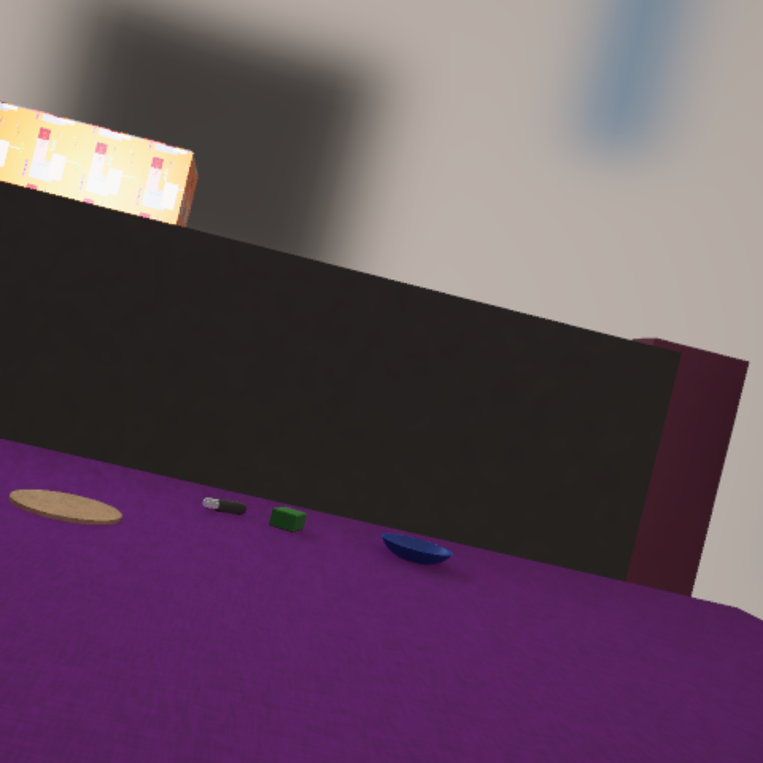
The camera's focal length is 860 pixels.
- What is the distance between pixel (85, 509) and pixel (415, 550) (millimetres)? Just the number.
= 350
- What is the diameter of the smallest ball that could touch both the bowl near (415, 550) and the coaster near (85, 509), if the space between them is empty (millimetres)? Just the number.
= 296
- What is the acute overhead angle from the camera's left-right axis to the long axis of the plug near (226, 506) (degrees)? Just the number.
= 30
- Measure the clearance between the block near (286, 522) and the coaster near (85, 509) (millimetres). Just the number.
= 193
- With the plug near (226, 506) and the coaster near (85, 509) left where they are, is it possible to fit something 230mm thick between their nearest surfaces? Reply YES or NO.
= NO
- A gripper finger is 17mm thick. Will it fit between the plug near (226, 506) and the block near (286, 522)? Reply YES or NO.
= YES
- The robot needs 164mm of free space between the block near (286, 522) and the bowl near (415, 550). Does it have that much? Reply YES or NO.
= NO
